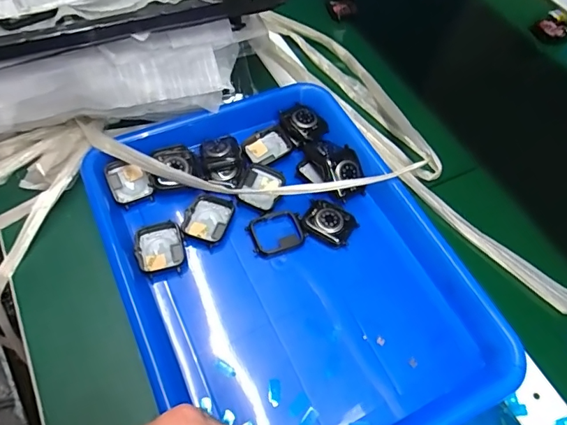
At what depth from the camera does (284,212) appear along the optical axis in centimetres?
39.7

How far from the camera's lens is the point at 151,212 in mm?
407

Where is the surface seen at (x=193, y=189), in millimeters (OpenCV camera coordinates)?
(-81, -20, 405)

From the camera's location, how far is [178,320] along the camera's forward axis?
34.8cm

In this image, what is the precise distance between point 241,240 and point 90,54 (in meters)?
0.192

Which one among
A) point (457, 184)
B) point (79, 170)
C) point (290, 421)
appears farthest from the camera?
point (457, 184)

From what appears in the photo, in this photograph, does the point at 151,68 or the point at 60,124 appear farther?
the point at 60,124

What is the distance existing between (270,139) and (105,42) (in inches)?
6.52

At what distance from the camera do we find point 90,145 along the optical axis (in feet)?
1.353

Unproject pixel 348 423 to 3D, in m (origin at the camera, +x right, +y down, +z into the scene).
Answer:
(0.045, 0.148, 0.315)

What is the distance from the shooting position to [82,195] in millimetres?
410

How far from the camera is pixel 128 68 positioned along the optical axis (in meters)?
0.369

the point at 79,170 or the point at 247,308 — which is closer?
the point at 247,308

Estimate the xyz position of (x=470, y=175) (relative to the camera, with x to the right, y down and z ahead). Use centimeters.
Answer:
(18.9, -3.7, 45.2)

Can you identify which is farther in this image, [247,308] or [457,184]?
[457,184]

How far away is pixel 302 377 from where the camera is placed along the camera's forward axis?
1.082 ft

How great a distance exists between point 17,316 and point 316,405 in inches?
10.01

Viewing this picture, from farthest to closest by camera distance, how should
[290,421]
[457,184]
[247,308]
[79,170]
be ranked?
[457,184] > [79,170] > [247,308] > [290,421]

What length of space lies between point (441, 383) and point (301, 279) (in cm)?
13.1

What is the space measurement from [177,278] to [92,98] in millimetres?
168

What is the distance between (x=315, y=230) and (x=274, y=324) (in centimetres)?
8.8

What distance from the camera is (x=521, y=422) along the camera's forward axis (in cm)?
32.7

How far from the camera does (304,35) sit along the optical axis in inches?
20.77
